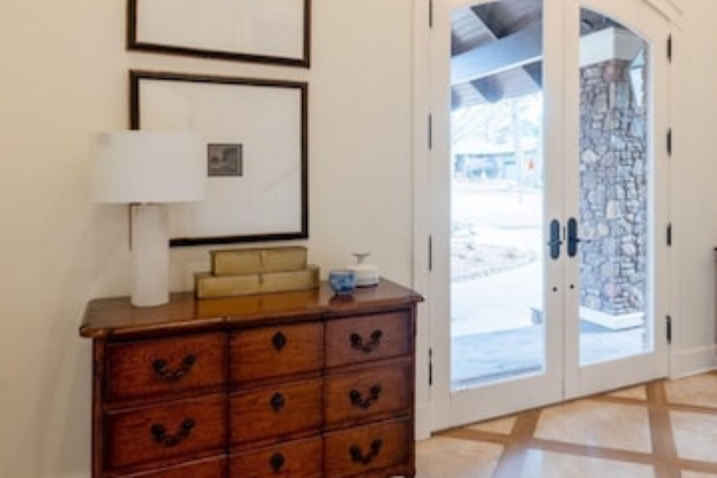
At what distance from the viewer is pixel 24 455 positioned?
9.05 feet

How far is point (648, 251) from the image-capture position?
390 cm

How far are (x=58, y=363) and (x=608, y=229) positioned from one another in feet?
10.3

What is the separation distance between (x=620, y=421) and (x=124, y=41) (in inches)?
129

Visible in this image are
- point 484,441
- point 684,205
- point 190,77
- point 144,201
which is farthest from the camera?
point 684,205

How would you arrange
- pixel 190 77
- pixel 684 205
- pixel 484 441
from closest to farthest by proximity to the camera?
pixel 190 77 < pixel 484 441 < pixel 684 205

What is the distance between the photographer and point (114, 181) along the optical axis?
2.31 metres

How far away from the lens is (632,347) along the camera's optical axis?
3.94 m

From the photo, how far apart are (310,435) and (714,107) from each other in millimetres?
3595

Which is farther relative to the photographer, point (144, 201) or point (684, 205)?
point (684, 205)

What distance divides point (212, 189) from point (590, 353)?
2.59 meters

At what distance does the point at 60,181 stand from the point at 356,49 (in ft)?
4.78

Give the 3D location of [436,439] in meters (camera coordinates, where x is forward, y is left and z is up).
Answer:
(3.33, -0.45, -1.08)

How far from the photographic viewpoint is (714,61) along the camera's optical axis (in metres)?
3.92

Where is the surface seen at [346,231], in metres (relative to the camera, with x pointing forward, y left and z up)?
(3.12, 0.04, 0.05)

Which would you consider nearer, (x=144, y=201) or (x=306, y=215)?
(x=144, y=201)

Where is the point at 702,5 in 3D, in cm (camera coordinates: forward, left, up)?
(384, -250, 170)

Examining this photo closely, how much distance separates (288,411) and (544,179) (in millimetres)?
2025

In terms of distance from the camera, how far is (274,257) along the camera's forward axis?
9.09ft

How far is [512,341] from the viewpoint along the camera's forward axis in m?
3.60

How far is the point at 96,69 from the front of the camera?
8.73 feet

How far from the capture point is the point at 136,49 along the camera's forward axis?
2.68m

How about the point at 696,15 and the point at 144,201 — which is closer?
the point at 144,201
